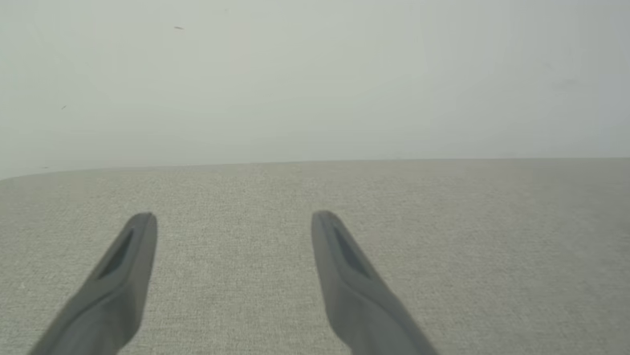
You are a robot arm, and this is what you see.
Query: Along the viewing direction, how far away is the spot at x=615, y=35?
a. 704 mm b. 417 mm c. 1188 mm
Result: a
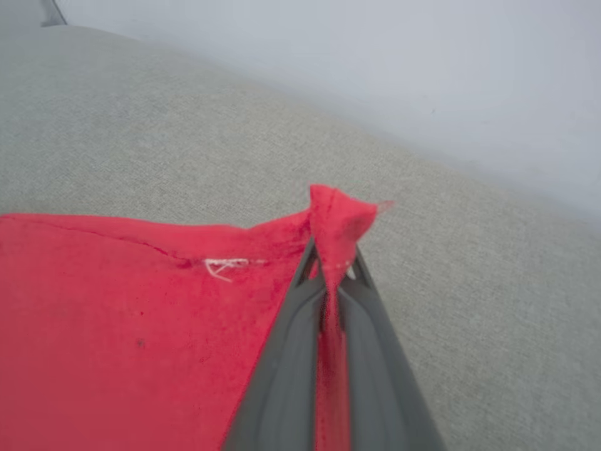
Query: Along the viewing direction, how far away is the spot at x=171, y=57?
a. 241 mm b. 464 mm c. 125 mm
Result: b
